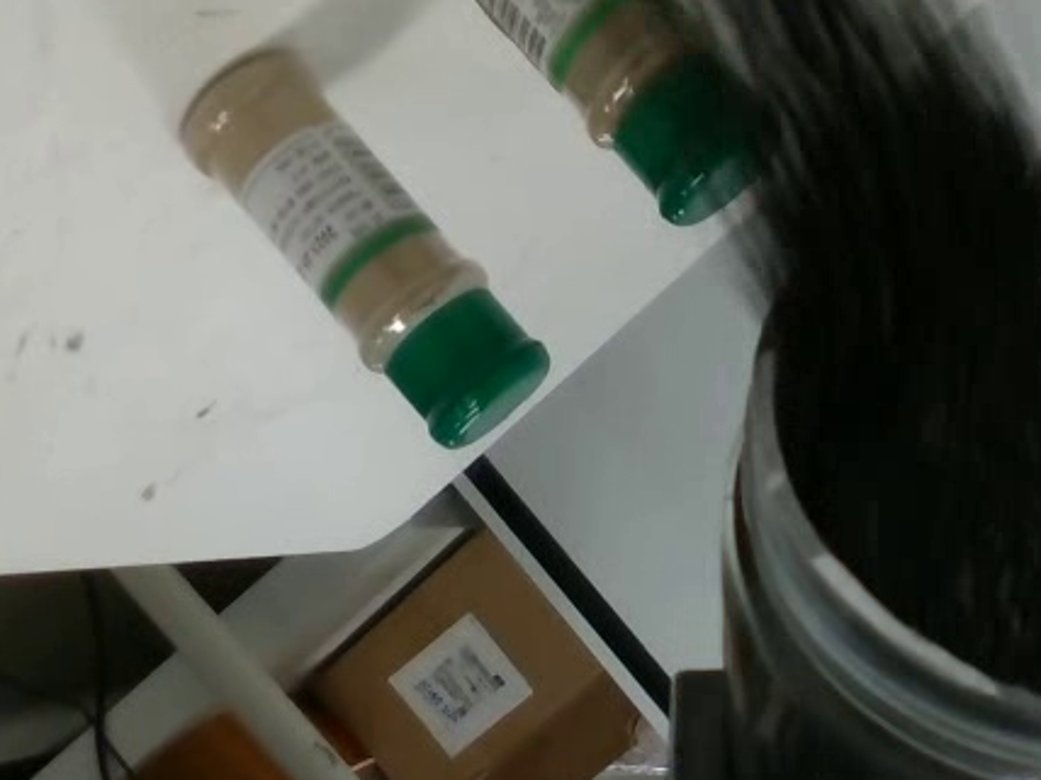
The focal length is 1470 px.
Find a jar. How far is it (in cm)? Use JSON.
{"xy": [266, 134], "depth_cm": 35.5}
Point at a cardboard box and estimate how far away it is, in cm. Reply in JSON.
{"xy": [475, 698], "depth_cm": 130.4}
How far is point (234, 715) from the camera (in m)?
1.201
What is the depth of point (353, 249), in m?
0.353
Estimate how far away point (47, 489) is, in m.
0.477
